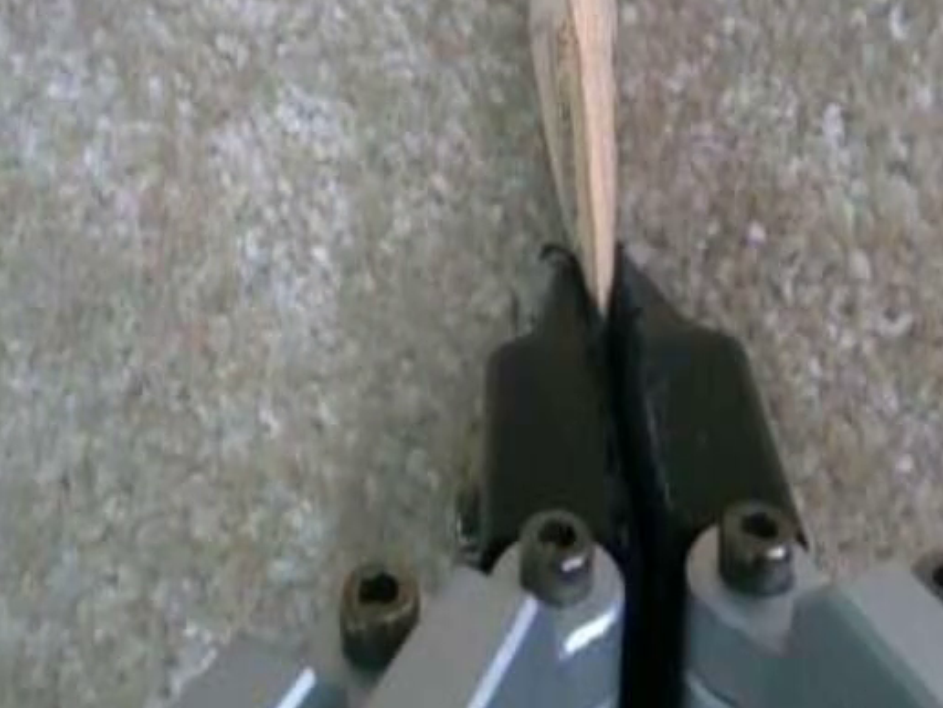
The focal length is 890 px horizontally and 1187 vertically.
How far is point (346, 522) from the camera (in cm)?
12.3
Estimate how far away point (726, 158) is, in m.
0.12
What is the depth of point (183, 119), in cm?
14.6
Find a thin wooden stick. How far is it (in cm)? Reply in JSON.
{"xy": [572, 11], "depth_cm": 12.1}
